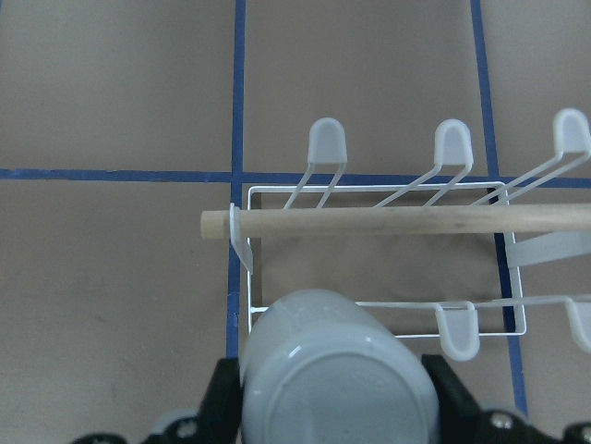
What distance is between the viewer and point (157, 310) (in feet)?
1.175

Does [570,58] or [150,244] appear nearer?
[150,244]

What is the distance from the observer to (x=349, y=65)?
1.366ft

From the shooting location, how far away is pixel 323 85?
41.0 cm

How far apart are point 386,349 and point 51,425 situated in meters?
0.323

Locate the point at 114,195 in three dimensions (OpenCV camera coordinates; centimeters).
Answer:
(-16.0, -2.3, 37.8)

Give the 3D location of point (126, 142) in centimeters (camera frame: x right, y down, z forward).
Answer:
(-15.5, -7.2, 38.9)

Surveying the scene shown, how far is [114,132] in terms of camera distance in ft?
1.281

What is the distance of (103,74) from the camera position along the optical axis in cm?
40.3

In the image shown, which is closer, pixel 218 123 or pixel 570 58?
pixel 218 123

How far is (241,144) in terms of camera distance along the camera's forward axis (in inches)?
15.49

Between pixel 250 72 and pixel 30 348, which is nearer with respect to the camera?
pixel 30 348

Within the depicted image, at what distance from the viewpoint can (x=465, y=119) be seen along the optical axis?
40.9cm

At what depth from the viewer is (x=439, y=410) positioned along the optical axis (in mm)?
131

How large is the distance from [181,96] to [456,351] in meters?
0.323

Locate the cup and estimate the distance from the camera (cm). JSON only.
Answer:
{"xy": [337, 379], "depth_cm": 13.0}

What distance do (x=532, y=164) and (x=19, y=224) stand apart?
464 mm

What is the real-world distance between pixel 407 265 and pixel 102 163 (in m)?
0.286
